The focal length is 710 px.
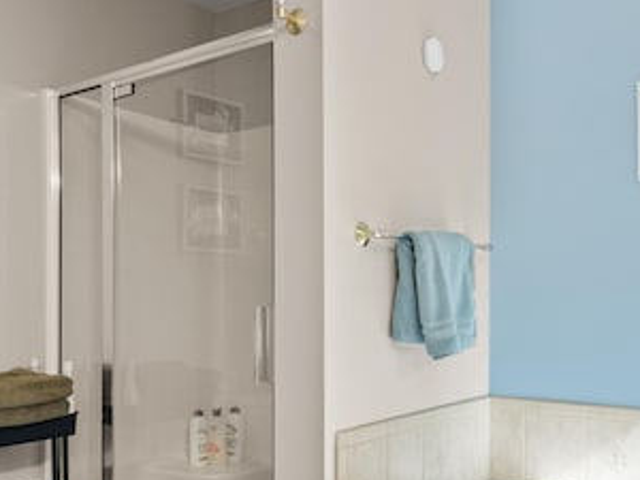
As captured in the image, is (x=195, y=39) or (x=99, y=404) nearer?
(x=99, y=404)

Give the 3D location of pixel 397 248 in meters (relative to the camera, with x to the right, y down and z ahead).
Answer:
(0.22, 0.03, 2.03)

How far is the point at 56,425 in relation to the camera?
2.37m

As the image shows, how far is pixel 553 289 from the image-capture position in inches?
93.9

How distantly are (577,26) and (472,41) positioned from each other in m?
0.33

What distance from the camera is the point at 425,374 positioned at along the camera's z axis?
2.16 metres

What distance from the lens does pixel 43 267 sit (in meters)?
2.69

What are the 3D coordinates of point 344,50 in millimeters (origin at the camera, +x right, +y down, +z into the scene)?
(63, -482, 1896)

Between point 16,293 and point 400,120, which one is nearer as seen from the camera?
point 400,120

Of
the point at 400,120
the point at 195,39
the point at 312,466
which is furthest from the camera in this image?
the point at 195,39

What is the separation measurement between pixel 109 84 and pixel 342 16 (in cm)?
106

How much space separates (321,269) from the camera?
70.7 inches

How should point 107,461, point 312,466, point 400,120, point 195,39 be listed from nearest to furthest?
point 312,466 → point 400,120 → point 107,461 → point 195,39

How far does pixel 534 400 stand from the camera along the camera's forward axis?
239 centimetres

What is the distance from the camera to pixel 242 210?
2.23m

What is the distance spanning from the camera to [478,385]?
2425mm

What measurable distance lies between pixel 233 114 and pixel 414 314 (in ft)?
2.76

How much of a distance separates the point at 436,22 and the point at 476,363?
112cm

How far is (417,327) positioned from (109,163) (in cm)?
131

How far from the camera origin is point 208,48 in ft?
7.36

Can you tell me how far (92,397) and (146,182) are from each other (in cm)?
82

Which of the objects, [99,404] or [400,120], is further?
[99,404]

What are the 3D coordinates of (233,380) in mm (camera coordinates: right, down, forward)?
(-275, 451, 2226)
